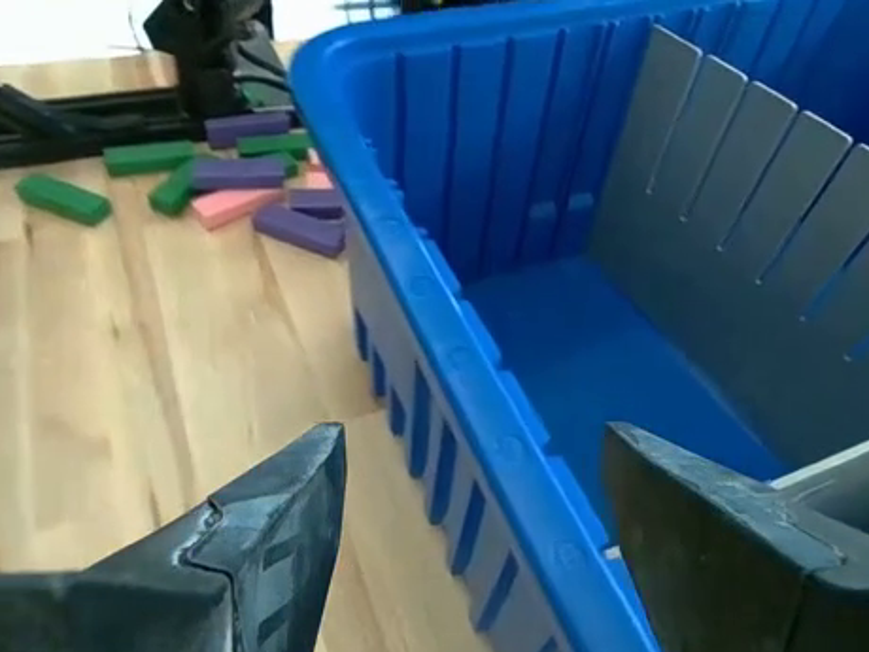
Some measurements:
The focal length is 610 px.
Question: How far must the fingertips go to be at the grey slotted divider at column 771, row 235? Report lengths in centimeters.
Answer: It measures 30.7 centimetres.

